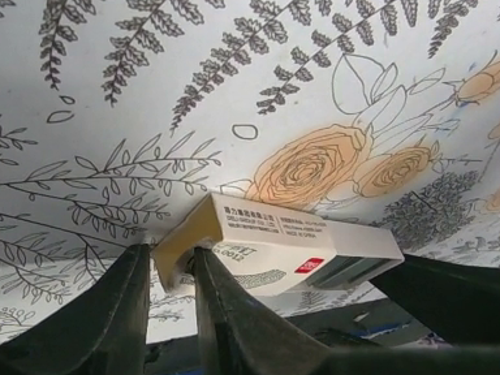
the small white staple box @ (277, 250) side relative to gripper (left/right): Right
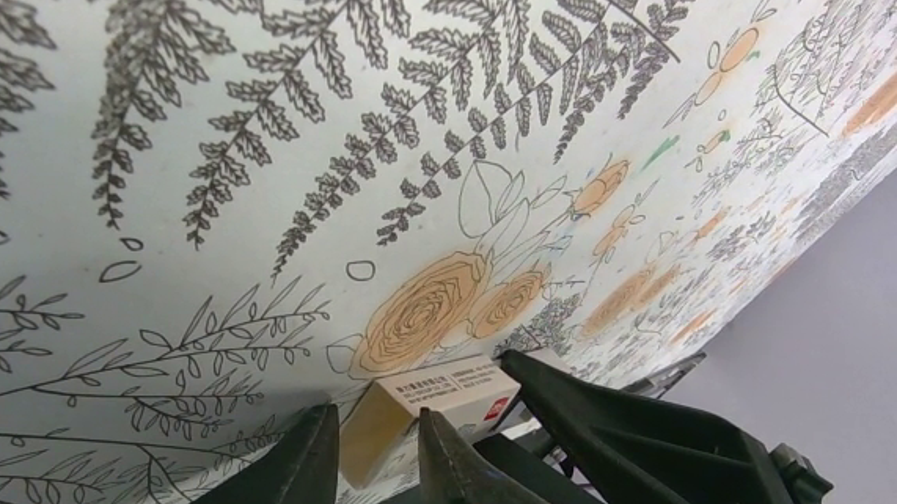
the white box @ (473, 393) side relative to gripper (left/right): Right
